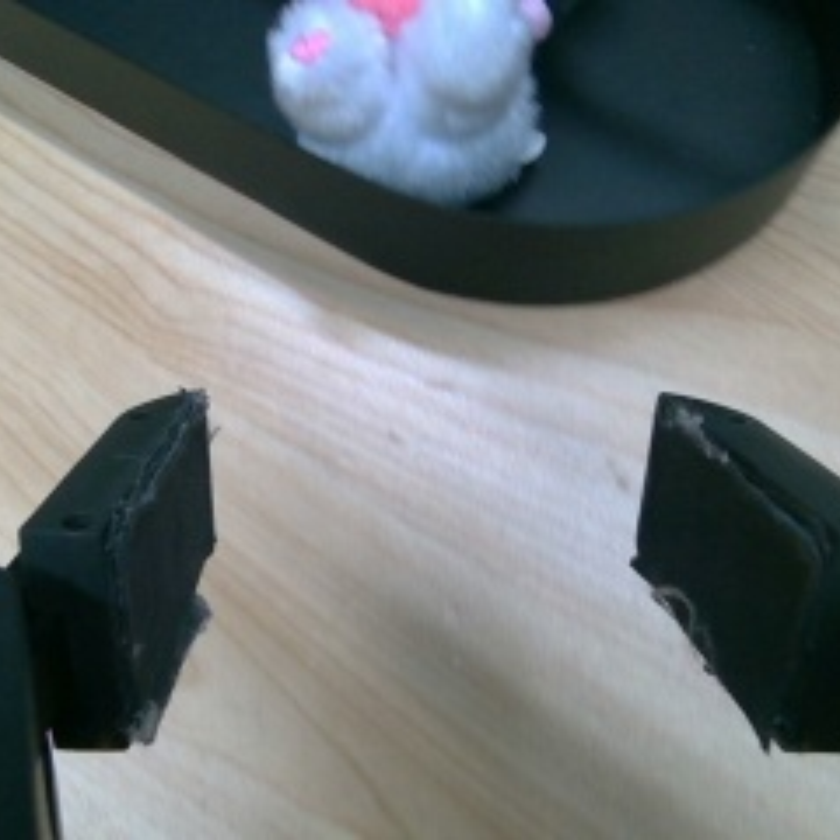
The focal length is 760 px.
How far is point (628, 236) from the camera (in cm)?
14.9
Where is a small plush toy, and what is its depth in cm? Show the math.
Position in the image: (400, 75)
Endpoints: (278, 101), (533, 101)
Apparent size = 533 - 278 = 255 px
Real size ≈ 5.1 cm
Depth = focal length · real size / apparent size = 760 · 5.1 / 255 = 15.2 cm
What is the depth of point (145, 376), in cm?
17.0
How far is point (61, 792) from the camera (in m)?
0.136
